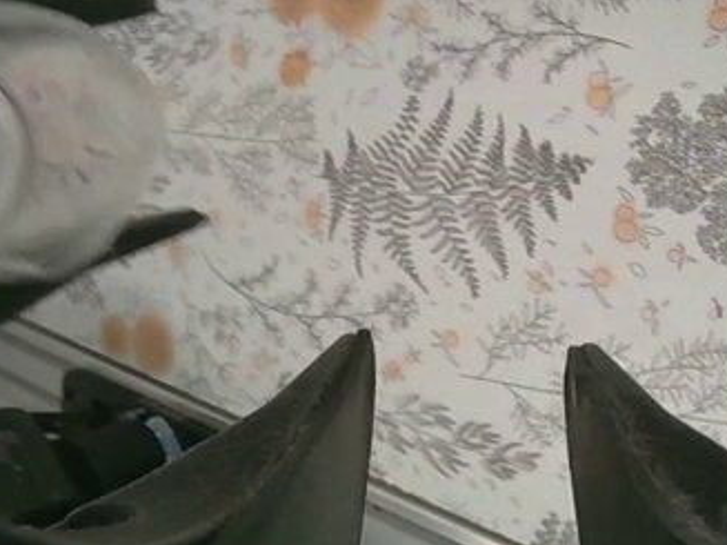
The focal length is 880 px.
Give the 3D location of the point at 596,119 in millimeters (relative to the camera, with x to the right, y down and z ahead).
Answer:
(103, -68, 376)

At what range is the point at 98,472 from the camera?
1.722 feet

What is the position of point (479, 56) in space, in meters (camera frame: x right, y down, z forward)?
(0.055, -0.103, 0.411)

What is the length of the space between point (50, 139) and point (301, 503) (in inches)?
3.76

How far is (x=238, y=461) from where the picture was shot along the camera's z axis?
0.307 ft

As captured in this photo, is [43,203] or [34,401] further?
[34,401]

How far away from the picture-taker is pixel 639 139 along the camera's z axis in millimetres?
364

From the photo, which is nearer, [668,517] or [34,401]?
[668,517]

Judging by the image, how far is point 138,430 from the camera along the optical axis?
1.851ft

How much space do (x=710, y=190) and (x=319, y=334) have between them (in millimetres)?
233

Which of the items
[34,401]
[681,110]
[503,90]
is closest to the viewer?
[681,110]

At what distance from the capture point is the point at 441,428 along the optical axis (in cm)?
44.8

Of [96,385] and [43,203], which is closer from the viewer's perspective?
[43,203]

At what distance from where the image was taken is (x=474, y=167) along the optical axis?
1.376ft

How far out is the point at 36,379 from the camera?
678 mm

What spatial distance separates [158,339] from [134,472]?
0.287 ft

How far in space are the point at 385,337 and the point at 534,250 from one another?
102mm

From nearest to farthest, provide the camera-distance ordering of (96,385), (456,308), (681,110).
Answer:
(681,110) < (456,308) < (96,385)

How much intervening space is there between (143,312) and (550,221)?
30.3cm

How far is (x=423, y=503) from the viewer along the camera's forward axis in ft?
1.512

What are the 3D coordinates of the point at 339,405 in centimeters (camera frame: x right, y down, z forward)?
(-0.3, 1.7, 11.3)

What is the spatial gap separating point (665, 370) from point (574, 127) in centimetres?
11.5

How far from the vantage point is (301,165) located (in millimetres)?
491
